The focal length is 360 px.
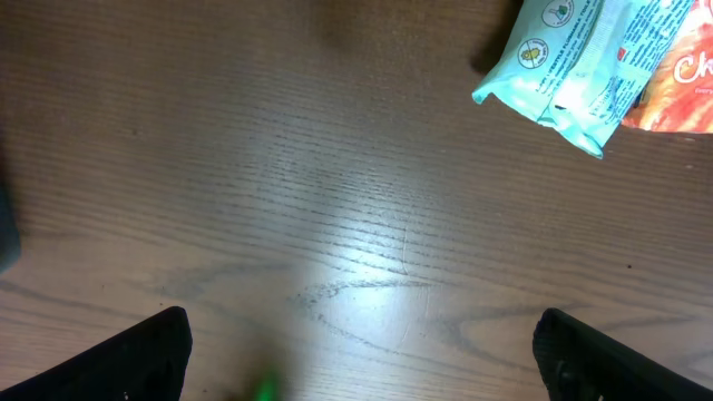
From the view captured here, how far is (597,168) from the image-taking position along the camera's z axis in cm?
22.2

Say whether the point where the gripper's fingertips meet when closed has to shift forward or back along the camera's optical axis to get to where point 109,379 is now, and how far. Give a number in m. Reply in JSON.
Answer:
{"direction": "back", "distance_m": 0.025}

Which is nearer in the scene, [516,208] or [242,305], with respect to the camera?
[516,208]

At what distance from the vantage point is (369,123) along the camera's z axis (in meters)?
0.214

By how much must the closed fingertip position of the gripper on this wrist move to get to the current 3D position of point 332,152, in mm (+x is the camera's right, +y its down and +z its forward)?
(-15, -64, 127)

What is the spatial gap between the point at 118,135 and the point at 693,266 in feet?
1.289

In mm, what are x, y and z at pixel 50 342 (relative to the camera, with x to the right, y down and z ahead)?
(-259, 119, 301)

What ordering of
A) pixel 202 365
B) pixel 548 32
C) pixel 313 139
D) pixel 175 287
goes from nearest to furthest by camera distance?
pixel 548 32 → pixel 313 139 → pixel 175 287 → pixel 202 365

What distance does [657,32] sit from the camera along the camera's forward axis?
0.533ft

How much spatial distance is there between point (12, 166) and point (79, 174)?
0.140 ft

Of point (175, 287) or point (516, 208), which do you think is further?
point (175, 287)

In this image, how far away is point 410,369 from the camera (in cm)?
30.2

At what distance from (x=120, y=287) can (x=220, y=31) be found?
207 millimetres

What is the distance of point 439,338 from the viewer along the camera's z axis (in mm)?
286

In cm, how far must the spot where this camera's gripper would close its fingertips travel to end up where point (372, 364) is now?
23.1

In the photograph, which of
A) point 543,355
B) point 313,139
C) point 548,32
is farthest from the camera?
point 313,139

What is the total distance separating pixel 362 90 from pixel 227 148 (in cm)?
9.0

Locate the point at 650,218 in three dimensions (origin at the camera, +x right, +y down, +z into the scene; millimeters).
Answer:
(192, 12, 236)

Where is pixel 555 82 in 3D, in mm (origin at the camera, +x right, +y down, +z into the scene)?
(92, -55, 169)

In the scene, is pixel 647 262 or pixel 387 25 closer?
pixel 387 25

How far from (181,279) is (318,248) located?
0.108 metres

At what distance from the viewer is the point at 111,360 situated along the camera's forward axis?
7.1 cm

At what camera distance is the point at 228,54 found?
0.653ft

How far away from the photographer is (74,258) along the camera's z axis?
26.3cm

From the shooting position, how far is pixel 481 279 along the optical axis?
0.854ft

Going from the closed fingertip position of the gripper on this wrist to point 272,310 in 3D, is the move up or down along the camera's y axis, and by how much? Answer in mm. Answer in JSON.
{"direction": "down", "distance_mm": 50}

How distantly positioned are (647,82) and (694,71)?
18 millimetres
